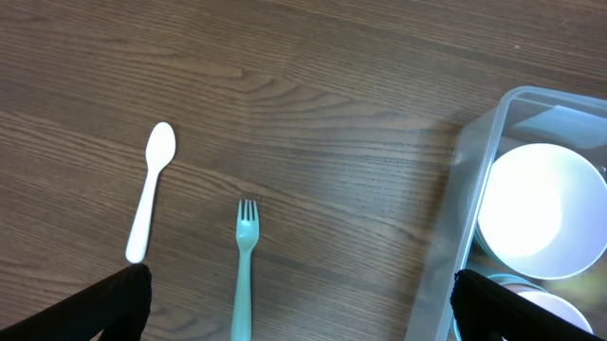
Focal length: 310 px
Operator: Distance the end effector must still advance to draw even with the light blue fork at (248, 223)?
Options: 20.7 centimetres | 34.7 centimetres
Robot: 20.7 centimetres
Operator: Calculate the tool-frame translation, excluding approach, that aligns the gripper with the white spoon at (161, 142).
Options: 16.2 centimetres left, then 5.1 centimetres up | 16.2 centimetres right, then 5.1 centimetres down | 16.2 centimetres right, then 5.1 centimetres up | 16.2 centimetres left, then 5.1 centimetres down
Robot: 16.2 centimetres left, then 5.1 centimetres down
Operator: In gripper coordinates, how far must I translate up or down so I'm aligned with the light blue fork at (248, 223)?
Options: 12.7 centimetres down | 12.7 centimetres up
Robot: 12.7 centimetres down
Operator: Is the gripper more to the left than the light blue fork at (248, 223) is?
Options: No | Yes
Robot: No
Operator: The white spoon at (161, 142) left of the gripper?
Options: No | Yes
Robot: Yes
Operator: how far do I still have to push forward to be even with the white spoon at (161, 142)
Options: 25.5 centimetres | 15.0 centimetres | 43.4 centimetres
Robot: 25.5 centimetres
